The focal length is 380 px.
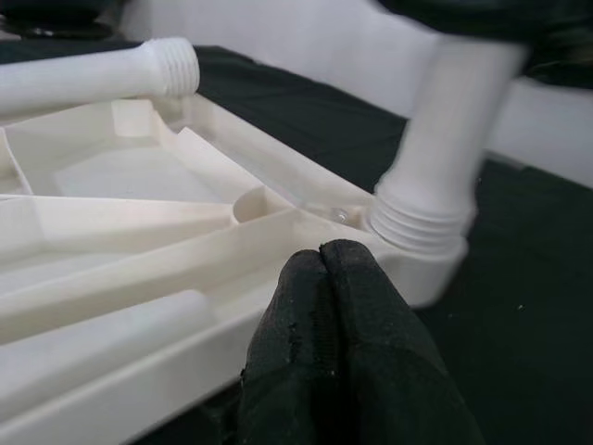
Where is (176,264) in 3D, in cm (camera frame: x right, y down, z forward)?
(-6.1, 1.9, 18.1)

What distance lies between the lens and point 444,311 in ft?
0.748

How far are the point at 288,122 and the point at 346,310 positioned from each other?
44.6 centimetres

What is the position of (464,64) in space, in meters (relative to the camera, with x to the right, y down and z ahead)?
(0.068, -0.067, 0.158)

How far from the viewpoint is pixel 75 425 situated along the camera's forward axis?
10.7cm

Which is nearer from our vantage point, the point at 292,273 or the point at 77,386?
the point at 292,273

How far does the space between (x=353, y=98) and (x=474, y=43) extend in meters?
0.489

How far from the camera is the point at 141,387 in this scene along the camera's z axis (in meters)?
0.117

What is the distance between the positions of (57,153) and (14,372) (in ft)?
0.835

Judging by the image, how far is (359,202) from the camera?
0.787 feet

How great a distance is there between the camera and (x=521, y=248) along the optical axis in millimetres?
300

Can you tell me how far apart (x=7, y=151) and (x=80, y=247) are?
123 millimetres

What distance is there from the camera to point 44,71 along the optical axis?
29.1 cm

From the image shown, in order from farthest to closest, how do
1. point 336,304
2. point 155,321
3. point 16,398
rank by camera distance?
point 155,321
point 16,398
point 336,304

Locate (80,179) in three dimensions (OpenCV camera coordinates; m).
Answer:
(-0.174, -0.035, 0.292)

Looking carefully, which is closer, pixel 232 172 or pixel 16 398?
pixel 16 398

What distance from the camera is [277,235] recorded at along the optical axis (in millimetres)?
214

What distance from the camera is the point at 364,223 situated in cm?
21.3

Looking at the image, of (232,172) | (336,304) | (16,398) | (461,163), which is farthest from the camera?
(232,172)

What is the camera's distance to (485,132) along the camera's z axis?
17.3cm

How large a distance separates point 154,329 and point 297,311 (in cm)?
8.6

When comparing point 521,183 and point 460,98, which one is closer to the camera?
point 460,98

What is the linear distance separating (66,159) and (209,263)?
20.6cm
